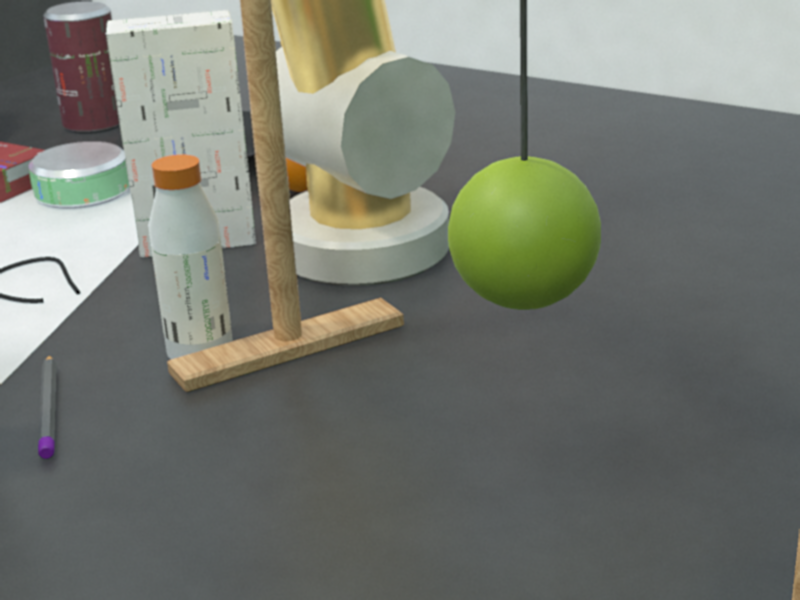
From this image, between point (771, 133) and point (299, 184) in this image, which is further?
point (771, 133)

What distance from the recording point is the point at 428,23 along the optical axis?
473.7 cm

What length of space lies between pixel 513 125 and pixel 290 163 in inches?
10.94

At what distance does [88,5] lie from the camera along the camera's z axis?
127.9 centimetres

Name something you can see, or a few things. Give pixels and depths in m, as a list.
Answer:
- ball (524, 233): 0.522 m

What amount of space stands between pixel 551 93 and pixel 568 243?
848 millimetres

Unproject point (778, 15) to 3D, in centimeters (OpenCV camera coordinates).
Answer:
(119.4, -89.8, 400.9)

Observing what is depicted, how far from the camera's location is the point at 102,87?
4.198 feet

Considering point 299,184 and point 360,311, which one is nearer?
point 360,311

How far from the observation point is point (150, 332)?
2.908ft

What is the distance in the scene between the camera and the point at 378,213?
942 millimetres

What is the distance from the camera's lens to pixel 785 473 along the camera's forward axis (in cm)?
69.5

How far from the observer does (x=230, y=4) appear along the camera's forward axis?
17.157ft

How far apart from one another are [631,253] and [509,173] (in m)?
0.453

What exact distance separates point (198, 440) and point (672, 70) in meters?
3.770

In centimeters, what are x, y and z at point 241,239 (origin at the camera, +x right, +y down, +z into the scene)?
(-12.6, -4.8, 101.1)

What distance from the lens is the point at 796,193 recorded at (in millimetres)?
1060
